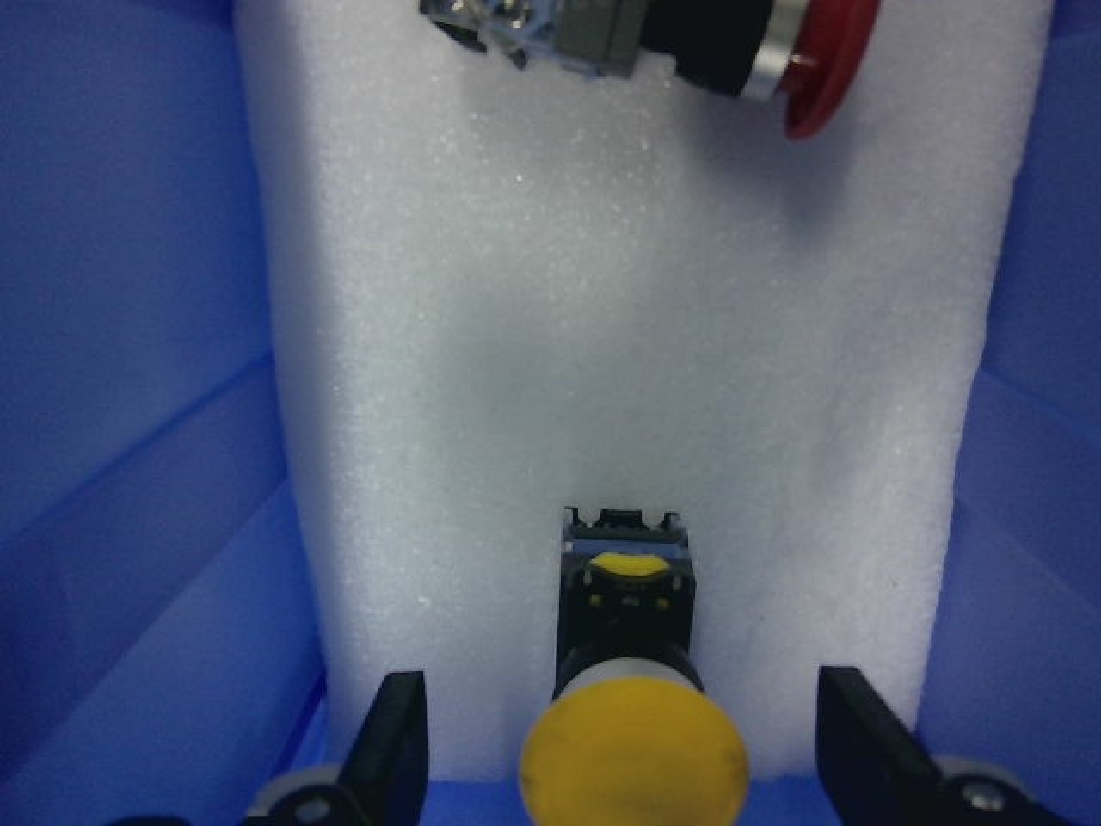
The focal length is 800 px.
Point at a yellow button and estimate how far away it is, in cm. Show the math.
Pixel: (616, 563)
Endpoints: (590, 563), (669, 567)
Apparent size = √((669 − 590)² + (567 − 563)²) = 79 px
Physical size ≈ 1.7 cm
Depth = focal length × physical size ÷ apparent size = 800 × 1.7 ÷ 79 = 17.2 cm
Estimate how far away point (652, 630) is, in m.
0.166
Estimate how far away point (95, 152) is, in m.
0.129
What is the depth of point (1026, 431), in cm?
17.1
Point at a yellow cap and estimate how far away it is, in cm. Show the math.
Pixel: (632, 749)
Endpoints: (523, 751), (745, 751)
Apparent size = 745 − 523 = 222 px
Physical size ≈ 3.7 cm
Depth = focal length × physical size ÷ apparent size = 800 × 3.7 ÷ 222 = 13.3 cm
